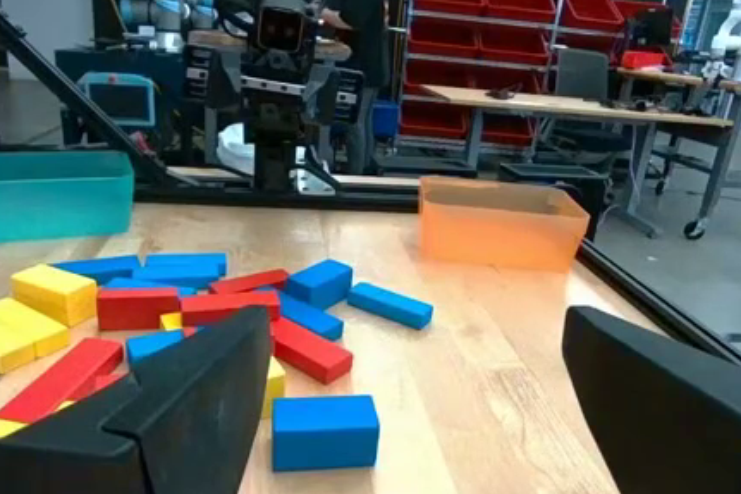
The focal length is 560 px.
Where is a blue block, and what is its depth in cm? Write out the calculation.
Pixel: (325, 424)
Endpoints: (272, 435), (379, 430)
Size in the image = √((379 − 272)² + (435 − 430)²) = 107 px
True size ≈ 6.0 cm
Depth = focal length × true size / size in the image = 560 × 6.0 / 107 = 31.4 cm
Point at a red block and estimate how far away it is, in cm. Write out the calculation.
Pixel: (93, 357)
Endpoints: (18, 421), (114, 341)
Size in the image = √((114 − 18)² + (421 − 341)²) = 125 px
True size ≈ 8.2 cm
Depth = focal length × true size / size in the image = 560 × 8.2 / 125 = 36.7 cm
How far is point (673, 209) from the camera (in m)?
4.085
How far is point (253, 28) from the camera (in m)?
0.577
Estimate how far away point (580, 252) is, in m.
0.670
